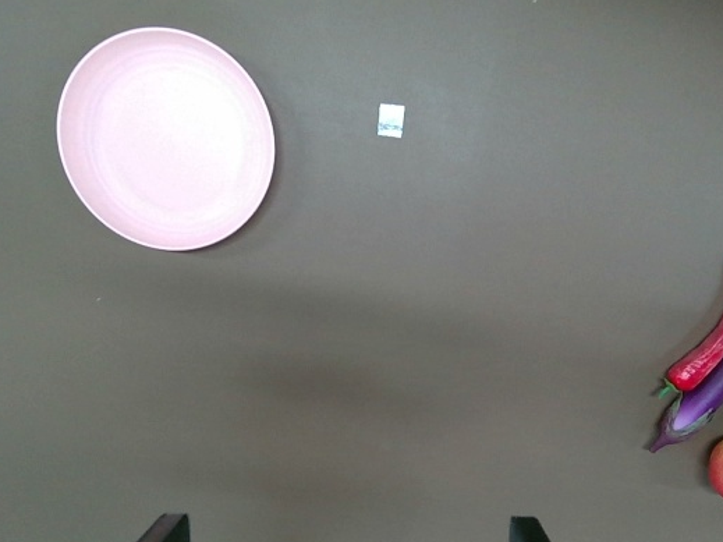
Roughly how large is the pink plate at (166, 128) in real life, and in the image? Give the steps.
Actual size ≈ 19.9 cm
Edge pixels: (92, 212), (239, 65)
Size in the image = √((239 - 92)² + (212 - 65)²) = 208 px
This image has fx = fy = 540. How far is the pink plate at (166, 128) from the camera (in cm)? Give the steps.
Distance = focal length × actual size / size in the image = 540 × 19.9 / 208 = 51.7 cm
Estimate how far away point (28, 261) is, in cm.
54.7
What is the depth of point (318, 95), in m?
0.52
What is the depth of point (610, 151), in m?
0.55
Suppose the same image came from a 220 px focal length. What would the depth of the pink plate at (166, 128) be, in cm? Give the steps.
Distance = focal length × actual size / size in the image = 220 × 19.9 / 208 = 21.0 cm
